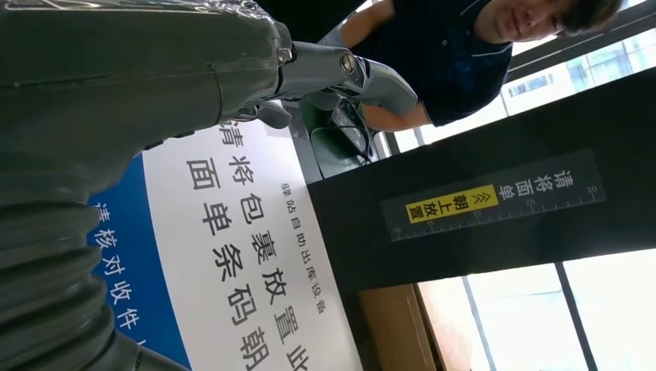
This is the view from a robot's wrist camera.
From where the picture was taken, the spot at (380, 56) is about 1102mm away.
